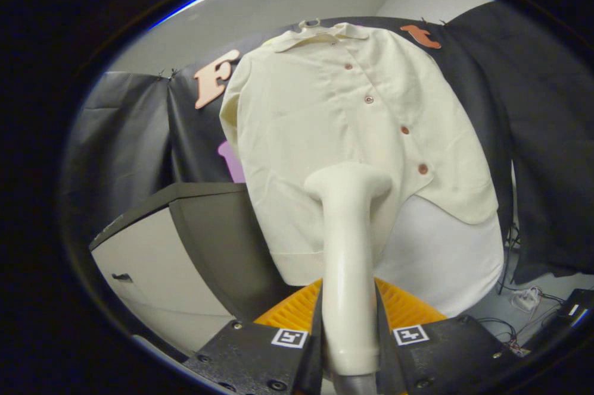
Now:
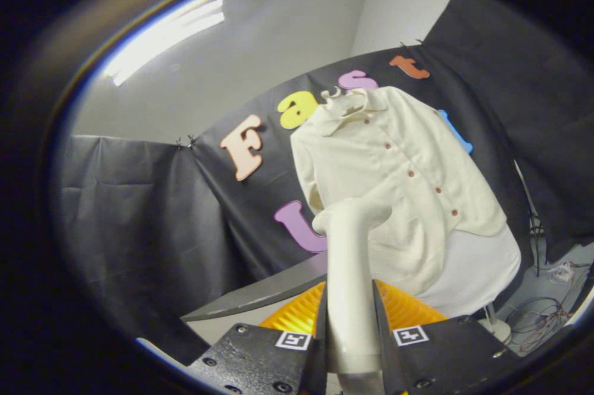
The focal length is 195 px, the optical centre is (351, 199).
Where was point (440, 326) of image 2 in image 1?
on the gripper
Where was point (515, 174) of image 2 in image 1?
[508, 175]
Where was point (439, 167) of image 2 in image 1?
[415, 105]
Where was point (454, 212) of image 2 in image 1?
[423, 169]
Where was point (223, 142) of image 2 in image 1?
[197, 73]
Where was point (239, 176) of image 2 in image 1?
[197, 104]
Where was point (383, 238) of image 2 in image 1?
[293, 178]
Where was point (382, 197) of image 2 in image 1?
[315, 120]
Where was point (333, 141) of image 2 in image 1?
[284, 56]
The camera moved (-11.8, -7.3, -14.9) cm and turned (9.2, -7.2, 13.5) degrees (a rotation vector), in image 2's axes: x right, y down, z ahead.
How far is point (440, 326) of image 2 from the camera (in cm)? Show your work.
Same point in image 1: it moves with the camera, so can't triangulate
Depth by eye ≈ 6.3 cm
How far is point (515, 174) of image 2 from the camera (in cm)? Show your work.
Same point in image 1: (508, 175)
Lens distortion: too large to triangulate
Depth by eye ≈ 78.5 cm
